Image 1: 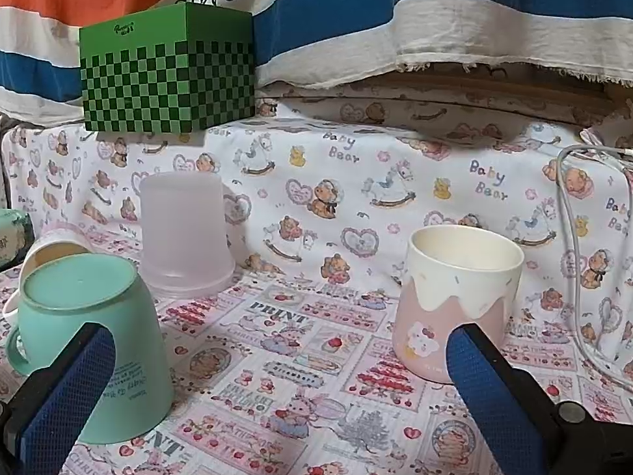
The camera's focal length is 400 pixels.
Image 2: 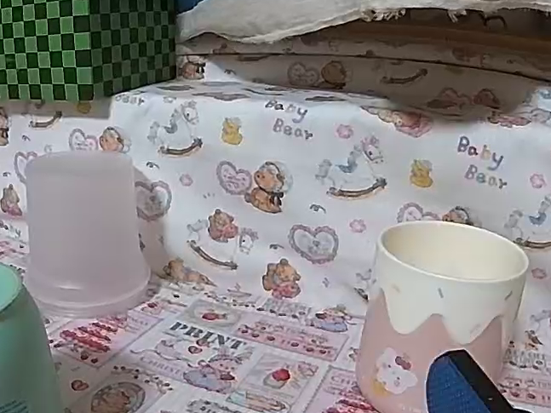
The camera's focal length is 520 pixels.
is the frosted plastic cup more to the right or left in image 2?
Left
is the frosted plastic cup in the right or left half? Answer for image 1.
Left
